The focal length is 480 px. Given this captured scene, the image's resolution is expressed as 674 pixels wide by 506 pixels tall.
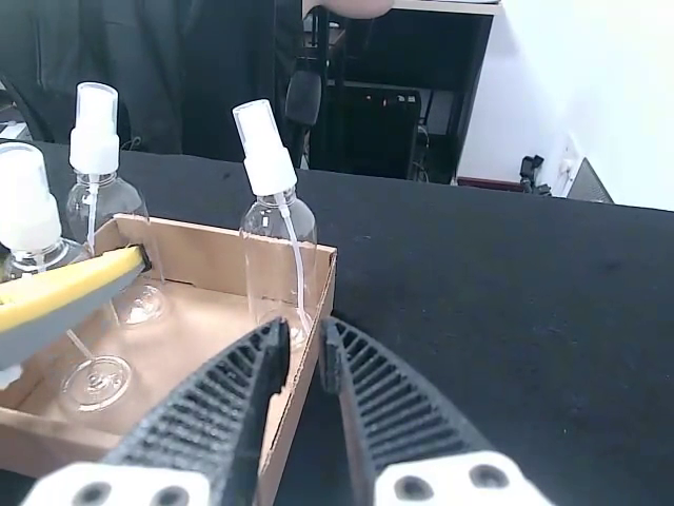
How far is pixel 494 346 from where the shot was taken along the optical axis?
1.078 ft

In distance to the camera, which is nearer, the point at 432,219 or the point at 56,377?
the point at 56,377

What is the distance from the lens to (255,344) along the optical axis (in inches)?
4.85

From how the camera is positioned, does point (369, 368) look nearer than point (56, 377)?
Yes

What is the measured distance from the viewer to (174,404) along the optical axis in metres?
0.10

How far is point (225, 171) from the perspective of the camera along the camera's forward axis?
20.35 inches

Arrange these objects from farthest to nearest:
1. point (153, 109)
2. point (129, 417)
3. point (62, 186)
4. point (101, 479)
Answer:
1. point (153, 109)
2. point (62, 186)
3. point (129, 417)
4. point (101, 479)

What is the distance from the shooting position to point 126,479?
7.5 cm

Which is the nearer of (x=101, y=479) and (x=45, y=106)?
(x=101, y=479)

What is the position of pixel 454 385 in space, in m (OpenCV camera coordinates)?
(0.078, 0.086, 0.303)

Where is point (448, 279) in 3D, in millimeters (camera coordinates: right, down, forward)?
(94, 25, 381)

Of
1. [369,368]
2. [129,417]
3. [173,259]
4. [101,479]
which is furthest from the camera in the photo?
[173,259]

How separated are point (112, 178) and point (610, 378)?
32.7 cm

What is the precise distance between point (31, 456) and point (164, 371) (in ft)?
0.28

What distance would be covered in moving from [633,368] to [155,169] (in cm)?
46.7

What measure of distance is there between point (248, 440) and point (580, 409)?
260mm

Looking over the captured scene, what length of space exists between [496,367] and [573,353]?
0.179 feet

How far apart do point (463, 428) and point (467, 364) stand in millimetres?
238

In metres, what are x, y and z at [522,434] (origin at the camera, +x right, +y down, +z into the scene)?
(0.111, 0.107, 0.277)

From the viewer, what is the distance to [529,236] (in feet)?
1.40

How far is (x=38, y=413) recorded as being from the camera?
0.28 metres

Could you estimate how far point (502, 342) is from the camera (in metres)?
0.33

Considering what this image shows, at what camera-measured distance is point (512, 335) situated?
0.34 meters
